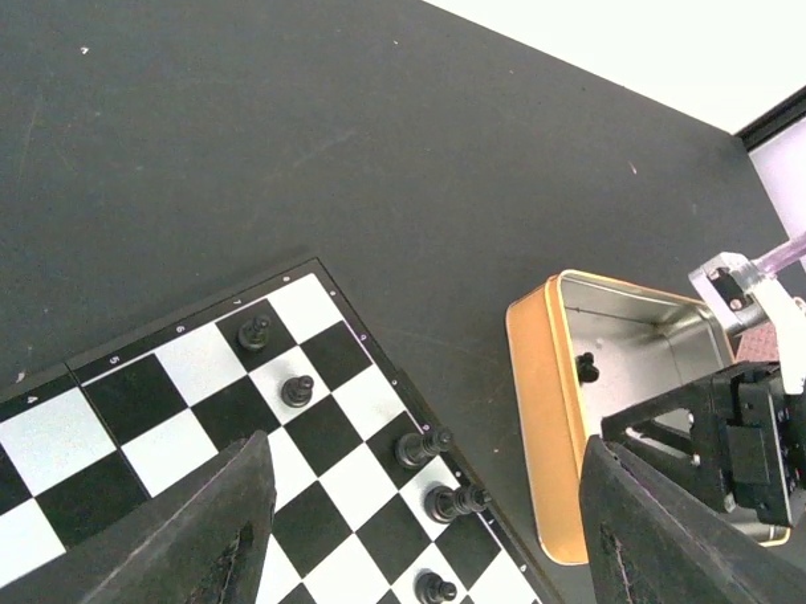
> tcp to the tiny black pawn at (426,584) along the approach axis, how far
(Unit: centimeters) No need to be exact.
9 centimetres
> In this wrist-cam shot, is the chessboard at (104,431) on the left or the right side of the fingers?
Left
> Shift needed to aim at the tiny black pawn at (426,584), excluding any forward motion, in centimeters? No need to be exact.
Left 0 centimetres / down 17 centimetres
> how much further does the gripper need to advance to be level with the chessboard
(Unit: centimeters) No need to be exact.
10 centimetres
